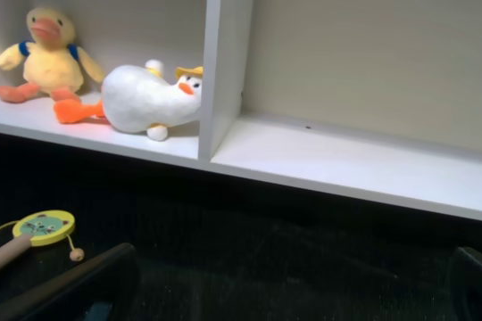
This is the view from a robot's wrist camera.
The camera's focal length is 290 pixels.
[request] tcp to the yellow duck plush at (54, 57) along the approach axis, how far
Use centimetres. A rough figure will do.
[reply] Around 32 centimetres.
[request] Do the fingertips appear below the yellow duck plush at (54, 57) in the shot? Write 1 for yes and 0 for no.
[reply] 1.
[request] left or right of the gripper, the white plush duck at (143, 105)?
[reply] Left.
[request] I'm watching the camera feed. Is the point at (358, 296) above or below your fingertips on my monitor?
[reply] Below.
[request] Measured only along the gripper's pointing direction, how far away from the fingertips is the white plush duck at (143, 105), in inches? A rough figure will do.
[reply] Around 9 inches.
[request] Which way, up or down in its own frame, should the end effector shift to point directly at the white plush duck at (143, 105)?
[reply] Down.
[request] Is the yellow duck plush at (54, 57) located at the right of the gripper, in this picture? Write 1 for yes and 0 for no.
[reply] 0
